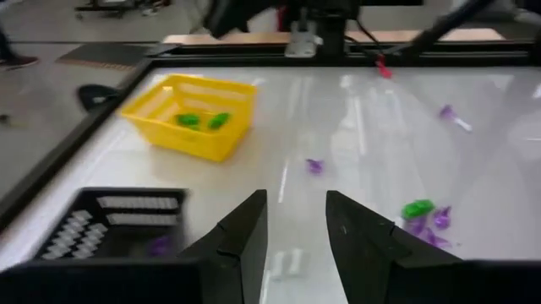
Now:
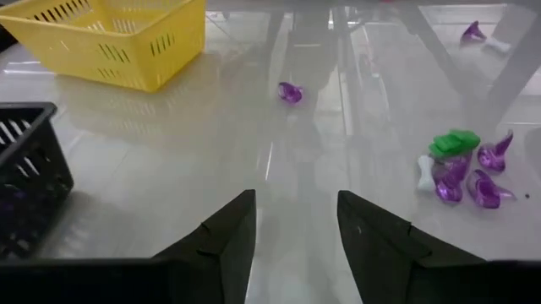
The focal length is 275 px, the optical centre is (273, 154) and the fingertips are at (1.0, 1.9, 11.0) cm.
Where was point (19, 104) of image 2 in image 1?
[159, 189]
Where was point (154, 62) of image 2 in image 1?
[222, 144]
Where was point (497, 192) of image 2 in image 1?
[437, 243]
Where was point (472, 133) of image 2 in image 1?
[429, 201]
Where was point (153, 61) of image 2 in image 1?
[222, 144]
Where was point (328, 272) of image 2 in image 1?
[330, 288]
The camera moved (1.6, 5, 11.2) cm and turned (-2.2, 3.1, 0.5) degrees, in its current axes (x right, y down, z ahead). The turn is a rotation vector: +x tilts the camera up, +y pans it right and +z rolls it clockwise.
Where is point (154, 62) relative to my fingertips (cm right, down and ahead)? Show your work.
In image 1: (222, 144)
Lens distortion: small
Without the rotation = (222, 144) rotated by (2.2, -3.1, -0.5) degrees = (206, 134)
Shift in y = 134 - 62 = 72 px
Pixels from centre = 134 - 154 = -20 px
Depth = (focal length * move down - pixels from centre * move ahead) / shift = (275 * 5 - (-20) * 11.2) / 72 = (1375 - (-224)) / 72 = 1599 / 72 = 22.2 cm
Right of the camera = (x - centre x) * depth / focal length = (154 - 273) * 22.2 / 275 = -9.6 cm
Down from the camera = (y - centre y) * depth / focal length = (62 - 154) * 22.2 / 275 = -7.4 cm
From the fingertips = (right, down, depth) - fingertips = (-9.6, -7.4, 22.2) - (1.0, 1.9, 11.0) = (-10.6, -9.3, 11.2) cm
Would closing now pinch that exact spot? no
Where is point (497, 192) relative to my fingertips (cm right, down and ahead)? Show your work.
In image 1: (437, 243)
Lens distortion: small
Without the rotation = (437, 243) rotated by (2.2, -3.1, -0.5) degrees = (416, 228)
Shift in x = 416 - 497 = -81 px
Pixels from centre = 416 - 273 = 143 px
Depth = (focal length * move right - pixels from centre * move ahead) / shift = (275 * 1.6 - 143 * 11.2) / (-81) = (440 - 1601.6) / (-81) = -1161.6 / (-81) = 14.3 cm
Right of the camera: about 11.9 cm
Down from the camera: about 2.0 cm
From the fingertips = (right, down, depth) - fingertips = (11.9, 2.0, 14.3) - (1.0, 1.9, 11.0) = (10.9, 0.1, 3.3) cm
Would closing now pinch that exact spot? no
